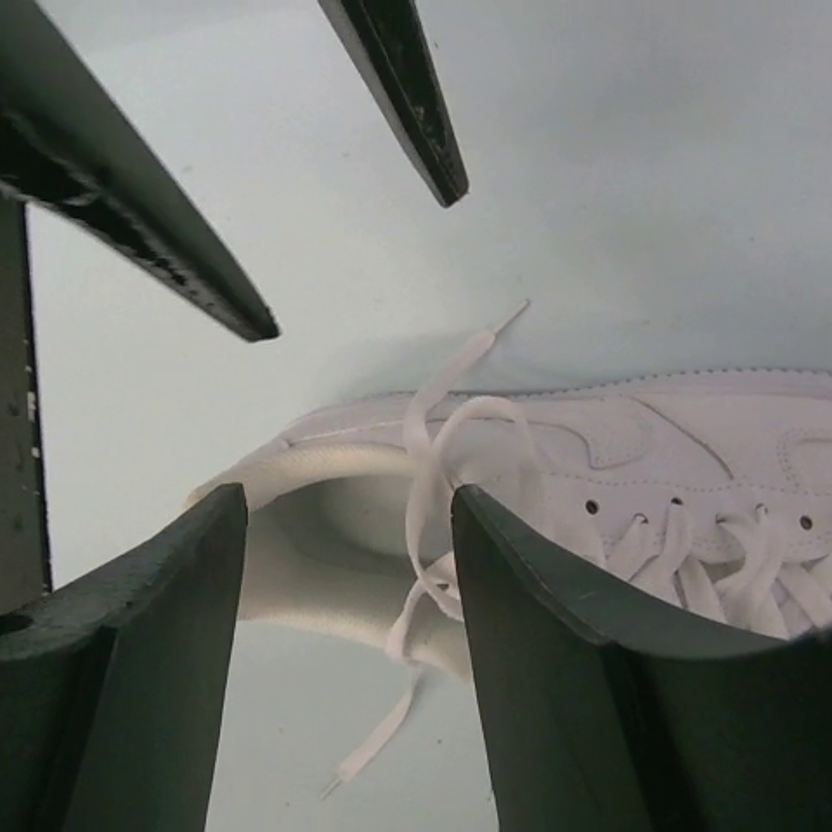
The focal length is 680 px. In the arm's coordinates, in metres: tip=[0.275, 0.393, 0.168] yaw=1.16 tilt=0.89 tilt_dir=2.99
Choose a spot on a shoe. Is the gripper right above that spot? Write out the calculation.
Shoe: pixel (735, 493)
Where the gripper would land: (406, 468)
Offset right in the image: about 0.092 m
Offset up in the image: about -0.006 m
Image right, in the arm's axes = (cos(yaw), sin(yaw)) = (cos(1.16), sin(1.16)) = (0.399, 0.917)
Image up, in the arm's axes = (-sin(yaw), cos(yaw)) = (-0.917, 0.399)
Move = offset right * image right + offset up * image up = 0.092 * (0.399, 0.917) + (-0.006) * (-0.917, 0.399) = (0.042, 0.082) m
New position = tip + move = (0.275, 0.393) + (0.042, 0.082) = (0.317, 0.475) m
Length of the move = sqrt(0.042^2 + 0.082^2) = 0.092 m
Lined up (within 0.02 m)? 0.092 >= 0.02, so no
